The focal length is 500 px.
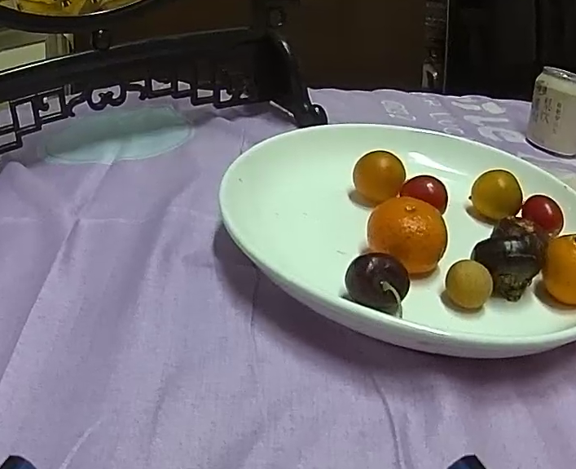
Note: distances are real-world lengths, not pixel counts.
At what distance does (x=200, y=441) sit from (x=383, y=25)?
112.2 centimetres

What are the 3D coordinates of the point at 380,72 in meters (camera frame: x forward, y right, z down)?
(1.152, 0.224, -0.393)

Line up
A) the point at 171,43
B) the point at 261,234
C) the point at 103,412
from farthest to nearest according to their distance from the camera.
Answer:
1. the point at 171,43
2. the point at 261,234
3. the point at 103,412

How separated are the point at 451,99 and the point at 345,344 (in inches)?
19.76

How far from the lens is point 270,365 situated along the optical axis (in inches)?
8.61

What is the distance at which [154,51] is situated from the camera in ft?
1.437

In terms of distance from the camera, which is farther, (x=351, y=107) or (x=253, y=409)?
(x=351, y=107)

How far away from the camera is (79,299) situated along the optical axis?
0.835ft

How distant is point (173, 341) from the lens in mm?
229

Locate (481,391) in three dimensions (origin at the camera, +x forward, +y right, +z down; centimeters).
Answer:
(20.8, 8.9, 6.8)

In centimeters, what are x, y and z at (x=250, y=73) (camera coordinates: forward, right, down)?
(51.0, -3.6, -17.1)

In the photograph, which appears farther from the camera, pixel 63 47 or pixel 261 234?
pixel 63 47

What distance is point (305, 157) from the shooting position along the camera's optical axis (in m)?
0.370

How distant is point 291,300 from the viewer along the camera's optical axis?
0.260 metres

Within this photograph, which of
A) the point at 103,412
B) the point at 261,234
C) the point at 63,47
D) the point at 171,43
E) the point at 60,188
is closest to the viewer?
the point at 103,412

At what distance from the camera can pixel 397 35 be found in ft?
3.665

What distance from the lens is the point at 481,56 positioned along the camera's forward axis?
1071 mm

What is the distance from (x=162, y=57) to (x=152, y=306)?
0.938 ft

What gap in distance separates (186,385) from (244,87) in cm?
38.2

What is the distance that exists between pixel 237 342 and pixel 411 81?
3.545ft

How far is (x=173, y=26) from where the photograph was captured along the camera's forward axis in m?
1.085

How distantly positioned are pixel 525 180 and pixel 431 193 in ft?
0.347

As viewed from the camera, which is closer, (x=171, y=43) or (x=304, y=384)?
(x=304, y=384)
